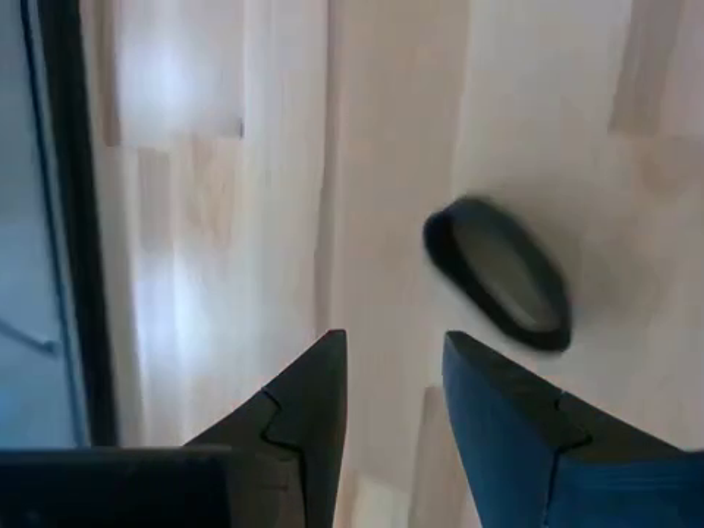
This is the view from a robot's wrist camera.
**Question:** What's the camera depth reading for the spot at pixel column 360, row 341? Answer in cm.
**Answer:** 18.8 cm.

**Question:** Next: the spot at pixel column 135, row 229 or the spot at pixel column 446, row 132, which is closer to the camera?
**Answer:** The spot at pixel column 446, row 132.

**Question:** What's the range from the camera to the spot at pixel column 531, row 443? Answer in cm.
**Answer:** 6.4 cm.

**Question:** Find the depth of the spot at pixel column 69, row 182. Answer in cm.
**Answer:** 23.4 cm.

**Question:** Along the viewing direction, how far away is the spot at pixel column 486, row 319? Answer in cm.
**Answer:** 16.1 cm.

**Question:** The spot at pixel column 657, row 244 — depth? Answer in cm.
**Answer:** 13.4 cm.

